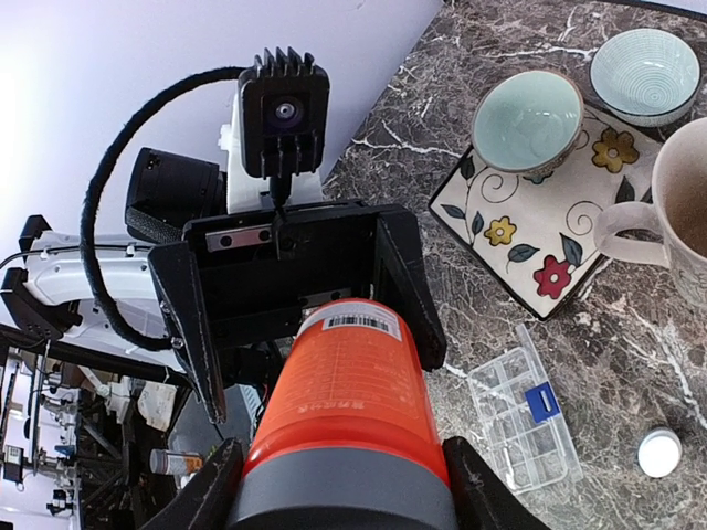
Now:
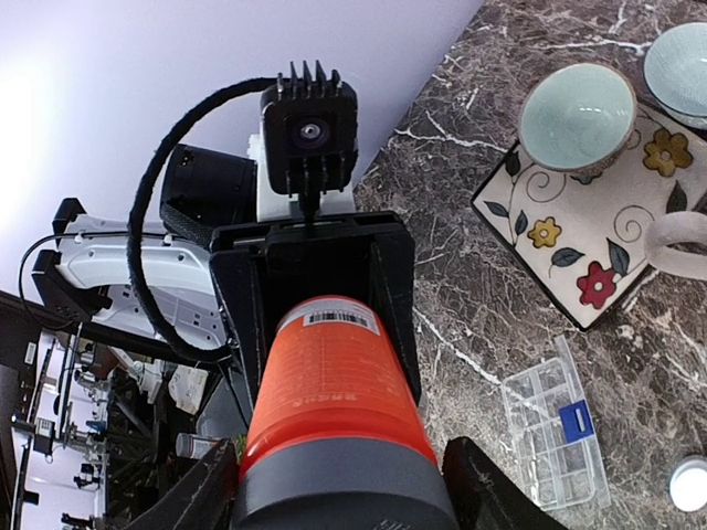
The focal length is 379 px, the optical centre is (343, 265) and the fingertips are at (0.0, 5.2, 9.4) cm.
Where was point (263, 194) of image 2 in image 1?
[234, 185]
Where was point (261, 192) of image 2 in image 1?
[232, 183]
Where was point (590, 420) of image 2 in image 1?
[555, 401]
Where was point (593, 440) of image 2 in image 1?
[560, 420]
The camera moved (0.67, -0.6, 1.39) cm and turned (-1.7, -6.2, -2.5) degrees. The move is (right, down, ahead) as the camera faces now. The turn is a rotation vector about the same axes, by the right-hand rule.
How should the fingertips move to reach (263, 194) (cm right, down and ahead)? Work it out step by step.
Same point in image 1: (234, 185)
Lens distortion: too large to triangulate
Depth by eye ≈ 19.0 cm
Right of the camera ≈ -4.1 cm
Down from the camera ≈ -3.7 cm
From the fingertips = (right, down, depth) - fingertips = (-4.1, -3.7, 19.0) - (0.0, 5.2, 9.4) = (-4.1, -8.9, 9.6) cm
Would closing now pinch that exact spot? no
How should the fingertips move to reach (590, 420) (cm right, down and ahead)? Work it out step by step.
Same point in image 1: (555, 401)
Lens distortion: too large to triangulate
Depth by eye ≈ 19.4 cm
Right of the camera ≈ 15.9 cm
Down from the camera ≈ 9.9 cm
From the fingertips = (right, down, depth) - fingertips = (15.9, 9.9, 19.4) - (0.0, 5.2, 9.4) = (15.9, 4.7, 10.0) cm
Would closing now pinch that exact spot? no
